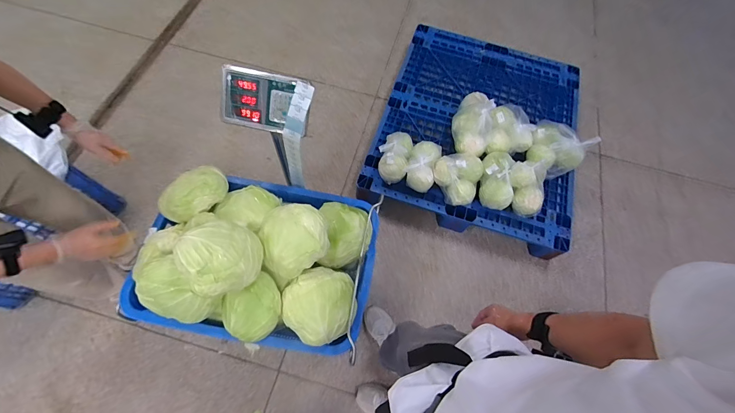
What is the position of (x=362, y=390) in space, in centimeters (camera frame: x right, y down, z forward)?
(-1.9, 69.1, 119.2)

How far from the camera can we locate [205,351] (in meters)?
1.258

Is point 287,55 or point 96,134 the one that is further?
point 287,55

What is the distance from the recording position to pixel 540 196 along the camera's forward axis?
1.331 m

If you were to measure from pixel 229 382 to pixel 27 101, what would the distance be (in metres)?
1.075

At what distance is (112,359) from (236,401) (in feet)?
1.699

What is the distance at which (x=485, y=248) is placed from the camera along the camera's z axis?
1.493m

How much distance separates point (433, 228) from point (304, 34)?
1491 mm

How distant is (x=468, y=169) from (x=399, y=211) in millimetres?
380

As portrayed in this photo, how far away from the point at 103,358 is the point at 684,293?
1.693m

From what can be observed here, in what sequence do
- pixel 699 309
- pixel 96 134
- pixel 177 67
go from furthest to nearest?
pixel 177 67 > pixel 96 134 > pixel 699 309

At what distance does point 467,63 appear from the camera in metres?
1.875

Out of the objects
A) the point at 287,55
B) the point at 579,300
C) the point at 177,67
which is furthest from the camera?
the point at 287,55

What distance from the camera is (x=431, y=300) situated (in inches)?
54.43

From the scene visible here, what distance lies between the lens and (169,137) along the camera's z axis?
5.437 ft

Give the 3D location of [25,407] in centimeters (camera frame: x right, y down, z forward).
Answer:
(-125.8, 74.0, 117.0)

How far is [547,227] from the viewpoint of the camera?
1.380 m

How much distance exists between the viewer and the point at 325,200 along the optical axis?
102.8 cm

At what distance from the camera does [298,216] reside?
850 mm

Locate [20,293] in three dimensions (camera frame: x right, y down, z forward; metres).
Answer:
(-1.369, 0.342, 1.254)

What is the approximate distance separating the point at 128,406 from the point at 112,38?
2.144 metres

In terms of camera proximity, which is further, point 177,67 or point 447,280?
point 177,67

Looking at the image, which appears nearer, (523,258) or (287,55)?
(523,258)
